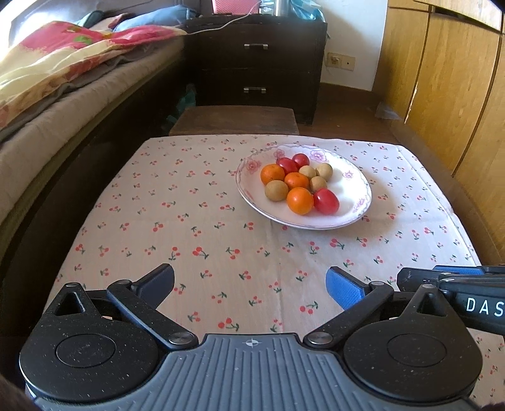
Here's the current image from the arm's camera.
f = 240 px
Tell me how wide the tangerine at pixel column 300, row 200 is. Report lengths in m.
around 0.034 meters
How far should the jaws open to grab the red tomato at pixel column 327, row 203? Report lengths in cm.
around 3.5 centimeters
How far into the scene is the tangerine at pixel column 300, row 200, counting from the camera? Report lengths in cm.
around 28.1 centimeters
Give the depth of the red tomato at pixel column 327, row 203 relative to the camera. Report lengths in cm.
around 28.4 centimeters
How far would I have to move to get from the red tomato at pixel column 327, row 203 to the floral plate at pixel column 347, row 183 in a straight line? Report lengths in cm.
around 7.6 centimeters
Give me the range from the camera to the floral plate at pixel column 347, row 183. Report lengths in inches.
around 13.1 inches
